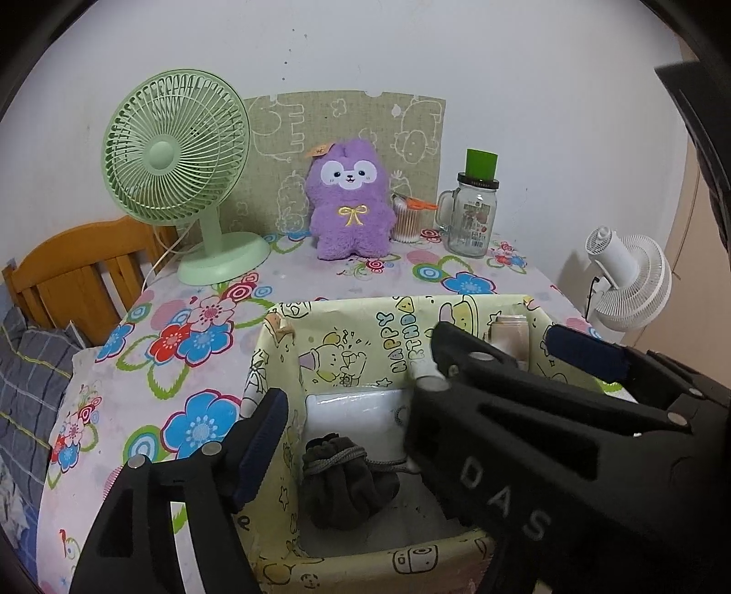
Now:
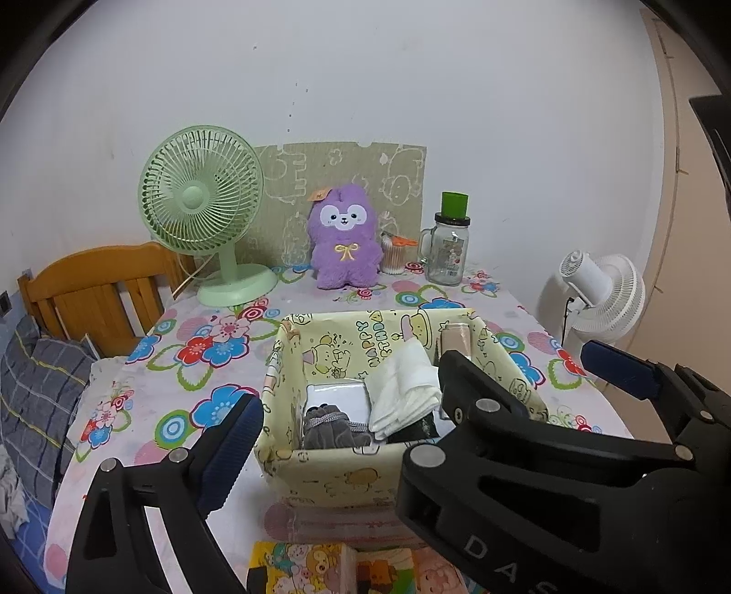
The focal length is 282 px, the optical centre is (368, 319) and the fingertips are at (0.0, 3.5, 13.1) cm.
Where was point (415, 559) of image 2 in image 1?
out of view
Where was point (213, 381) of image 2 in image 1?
[188, 386]
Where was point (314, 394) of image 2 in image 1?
[316, 408]
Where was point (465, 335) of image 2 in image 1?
[523, 332]
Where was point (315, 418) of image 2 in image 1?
[320, 460]
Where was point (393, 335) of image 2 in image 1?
[427, 330]
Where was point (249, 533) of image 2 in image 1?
out of view
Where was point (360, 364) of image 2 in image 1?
[380, 369]
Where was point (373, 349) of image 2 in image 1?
[399, 350]
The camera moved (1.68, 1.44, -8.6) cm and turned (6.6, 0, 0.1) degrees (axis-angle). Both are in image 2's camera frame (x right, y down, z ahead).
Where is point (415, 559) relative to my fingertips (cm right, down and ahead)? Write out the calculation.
In image 1: out of view, so can't triangulate
Depth ~ 14.8 cm
Right of the camera ~ 3.4 cm
Down from the camera ~ 17.5 cm
Offset = (right, down, depth) - fingertips = (3.4, 17.5, 14.8) - (0.0, 3.5, 13.1) = (3.4, 14.0, 1.7) cm
Between the fingers? no
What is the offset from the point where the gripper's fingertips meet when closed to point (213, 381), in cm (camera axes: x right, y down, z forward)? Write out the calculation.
In image 1: (188, 386)
Lens distortion: large, but it has little effect on this depth
Without the rotation = (188, 386) rotated by (-6.6, 0, -0.1) degrees = (182, 422)
Shift in y = 422 - 381 = 41 px
Pixels from centre = 422 - 319 = 103 px
Depth = (focal length * move down - pixels from centre * move ahead) / shift = (282 * 1.44 - 103 * (-8.6)) / 41 = (406.08 - (-885.8)) / 41 = 1291.88 / 41 = 31.5 cm
Right of the camera ~ -19.8 cm
Down from the camera ~ 7.9 cm
Offset = (right, down, depth) - fingertips = (-19.8, 7.9, 31.5) - (0.0, 3.5, 13.1) = (-19.8, 4.4, 18.4) cm
Between the fingers? no
